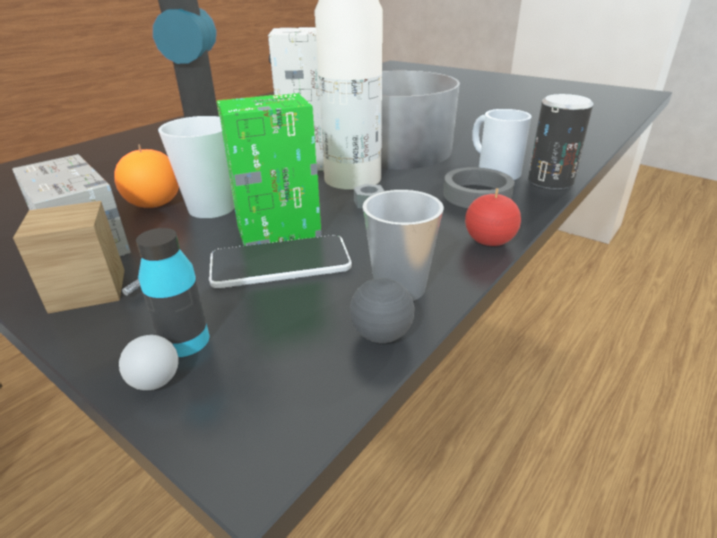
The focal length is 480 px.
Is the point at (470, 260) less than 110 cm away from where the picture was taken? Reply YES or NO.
YES.
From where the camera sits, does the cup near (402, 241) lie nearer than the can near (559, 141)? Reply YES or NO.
YES.
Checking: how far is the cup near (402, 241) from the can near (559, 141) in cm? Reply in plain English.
About 36.2 cm apart.
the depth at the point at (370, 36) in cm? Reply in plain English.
Around 61.6 cm.
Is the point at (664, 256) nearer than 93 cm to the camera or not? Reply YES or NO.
NO.
